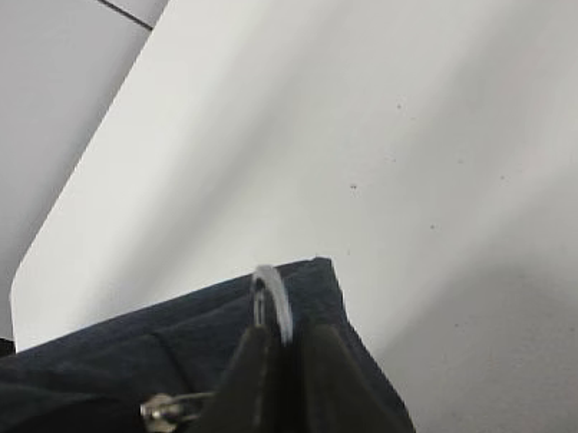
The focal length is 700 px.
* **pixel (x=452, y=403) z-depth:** 10.7 inches.
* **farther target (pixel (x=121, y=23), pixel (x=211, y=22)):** Pixel (x=121, y=23).
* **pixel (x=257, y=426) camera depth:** 3.4 inches.
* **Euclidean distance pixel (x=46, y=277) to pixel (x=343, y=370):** 26.2 inches.
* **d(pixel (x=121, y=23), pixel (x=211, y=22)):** 6.9 inches.
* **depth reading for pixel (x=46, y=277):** 28.1 inches.
